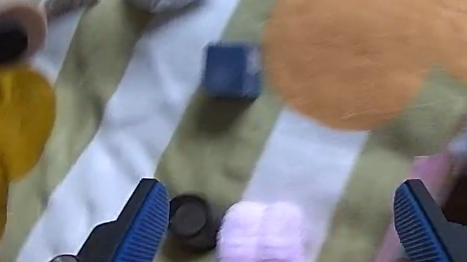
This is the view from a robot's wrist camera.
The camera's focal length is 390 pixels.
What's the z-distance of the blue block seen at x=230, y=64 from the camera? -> 0.281 metres.
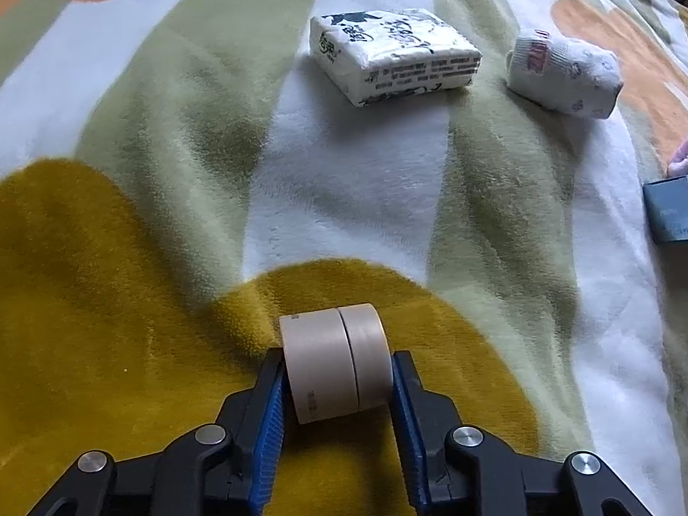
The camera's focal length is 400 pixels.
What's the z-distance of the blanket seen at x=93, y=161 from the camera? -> 0.119 metres.
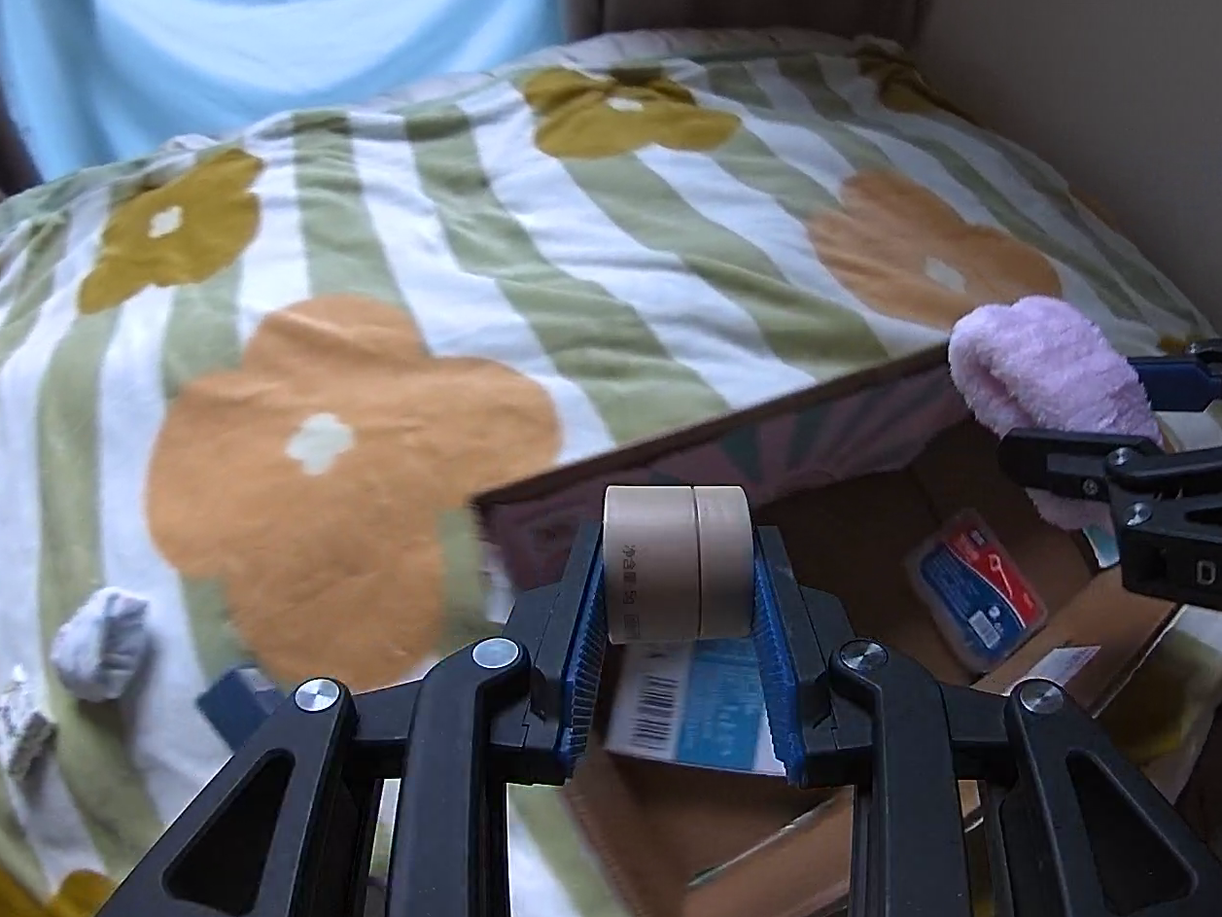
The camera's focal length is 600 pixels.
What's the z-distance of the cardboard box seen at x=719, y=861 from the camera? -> 0.200 metres.
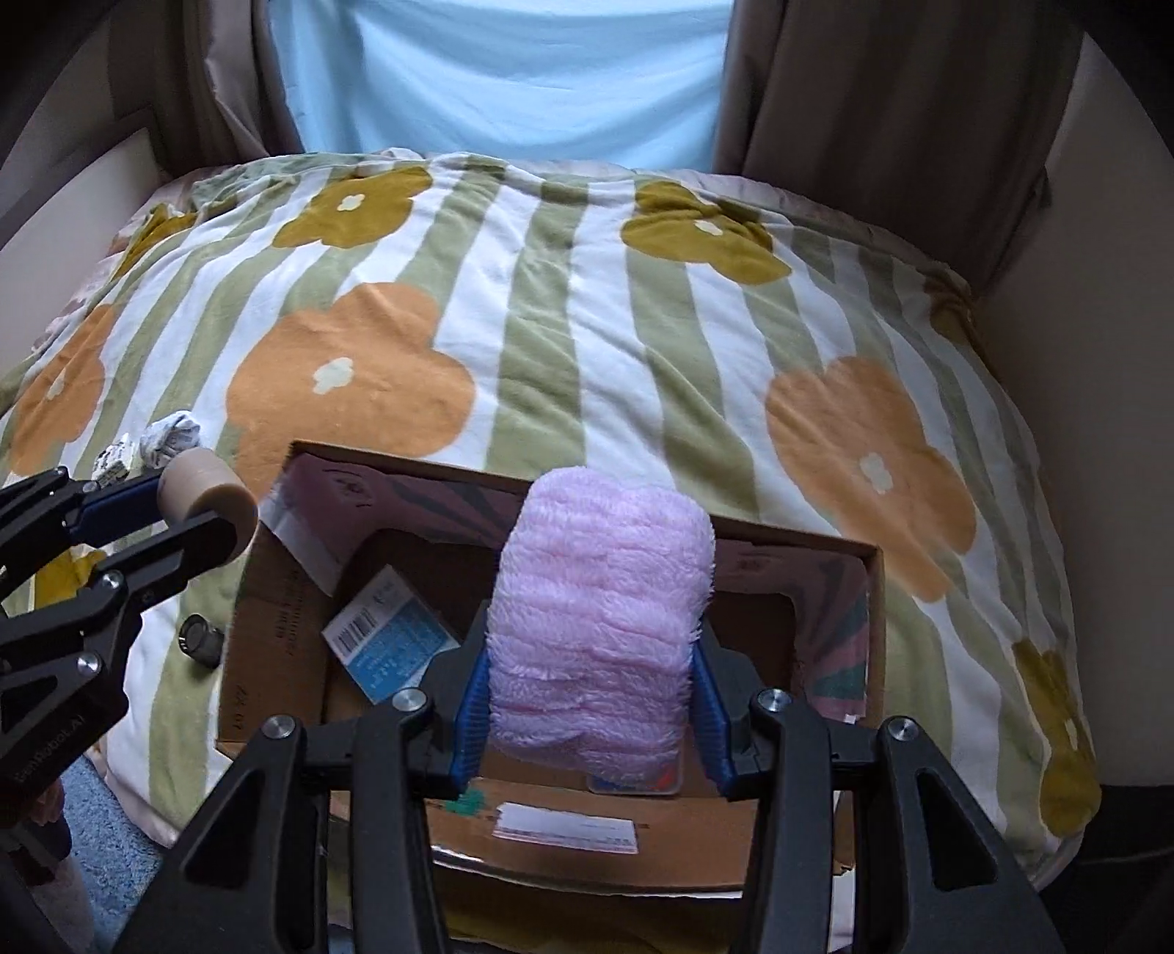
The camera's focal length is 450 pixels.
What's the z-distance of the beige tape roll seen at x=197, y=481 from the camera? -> 0.101 metres.
